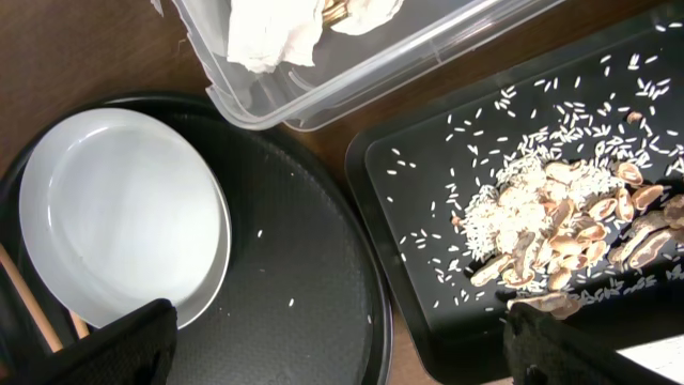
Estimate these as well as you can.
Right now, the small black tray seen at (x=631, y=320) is 24.8 cm from the gripper tips.
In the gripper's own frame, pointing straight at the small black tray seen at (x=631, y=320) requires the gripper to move down.
